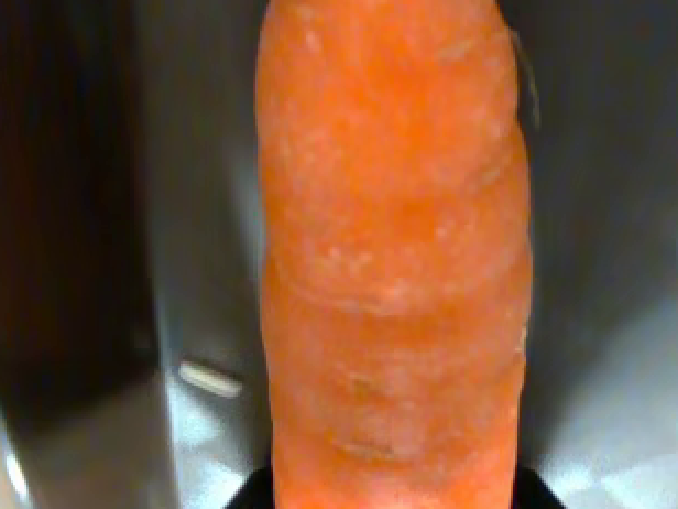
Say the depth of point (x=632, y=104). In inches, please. 2.4 in, roughly.
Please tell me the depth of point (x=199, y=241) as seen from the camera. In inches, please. The depth is 2.8 in.
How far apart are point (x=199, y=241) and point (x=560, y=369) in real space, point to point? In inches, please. Roughly 1.7 in in a straight line.
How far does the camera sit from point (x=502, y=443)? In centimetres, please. Depth: 6.9 cm.
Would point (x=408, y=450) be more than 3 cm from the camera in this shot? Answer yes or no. Yes
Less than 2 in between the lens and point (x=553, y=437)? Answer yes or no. No
